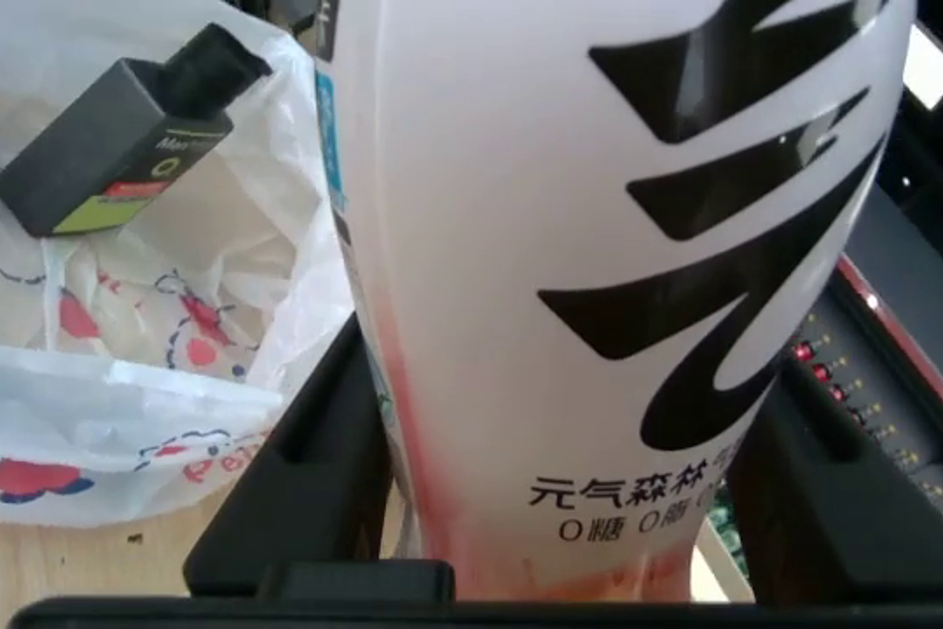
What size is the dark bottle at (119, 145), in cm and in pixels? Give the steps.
Real size ≈ 14.8 cm
Edges: (26, 231), (235, 40)
Size in the image = √((235 - 26)² + (231 - 40)²) = 283 px
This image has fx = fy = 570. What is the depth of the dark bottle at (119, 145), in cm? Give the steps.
Distance from the camera = focal length × real size / size in the image = 570 × 14.8 / 283 = 29.8 cm
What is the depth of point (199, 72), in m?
0.279
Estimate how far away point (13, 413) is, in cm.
19.6
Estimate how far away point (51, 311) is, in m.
0.278
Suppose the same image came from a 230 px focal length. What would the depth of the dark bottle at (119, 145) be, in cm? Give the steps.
Distance from the camera = focal length × real size / size in the image = 230 × 14.8 / 283 = 12.0 cm
